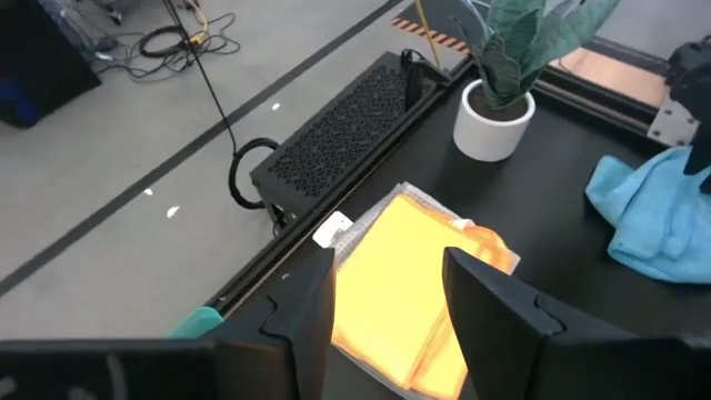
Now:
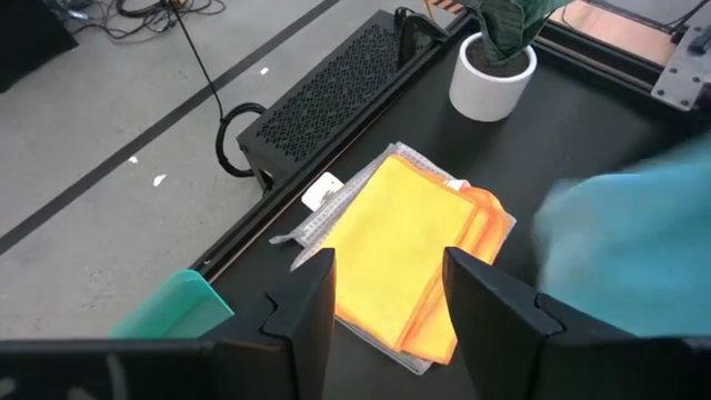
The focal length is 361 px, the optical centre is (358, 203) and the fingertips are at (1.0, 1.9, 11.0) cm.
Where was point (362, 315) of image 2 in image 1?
[371, 351]
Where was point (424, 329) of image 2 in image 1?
[432, 367]
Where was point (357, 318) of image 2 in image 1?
[365, 355]
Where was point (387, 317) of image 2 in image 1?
[395, 353]
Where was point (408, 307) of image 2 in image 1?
[416, 344]
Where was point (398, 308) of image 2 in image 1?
[406, 345]
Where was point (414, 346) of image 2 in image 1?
[423, 384]
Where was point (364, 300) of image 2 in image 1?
[373, 337]
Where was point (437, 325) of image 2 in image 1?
[444, 362]
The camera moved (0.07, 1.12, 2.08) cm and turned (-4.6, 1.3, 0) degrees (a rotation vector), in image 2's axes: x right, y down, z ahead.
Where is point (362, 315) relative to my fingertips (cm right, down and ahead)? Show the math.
In image 1: (371, 351)
Lens distortion: small
Corrected for the turn = (371, 351) rotated by (4.6, -1.3, 0) degrees = (363, 318)
Parallax in y = 318 - 315 = 3 px, too small to triangulate
Estimated depth ≈ 33.5 cm
Right of the camera = (x - centre x) × depth / focal length = (362 - 358) × 33.5 / 361 = 0.4 cm
Down from the camera = (y - centre y) × depth / focal length = (315 - 203) × 33.5 / 361 = 10.4 cm
From the fingertips = (right, down, depth) - fingertips = (0.4, 10.4, 33.5) - (1.0, 1.9, 11.0) = (-0.6, 8.5, 22.5) cm
If I closed now, would that point be between the fingertips? no
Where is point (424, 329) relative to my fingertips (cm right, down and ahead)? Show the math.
In image 1: (432, 367)
Lens distortion: small
Corrected for the turn = (432, 367) rotated by (4.6, -1.3, 0) degrees = (421, 333)
Parallax in y = 333 - 329 = 4 px, too small to triangulate
Estimated depth ≈ 34.4 cm
Right of the camera = (x - centre x) × depth / focal length = (424 - 358) × 34.4 / 361 = 6.3 cm
Down from the camera = (y - centre y) × depth / focal length = (329 - 203) × 34.4 / 361 = 12.0 cm
From the fingertips = (right, down, depth) - fingertips = (6.3, 12.0, 34.4) - (1.0, 1.9, 11.0) = (5.3, 10.1, 23.4) cm
If I closed now, would that point be between the fingertips? no
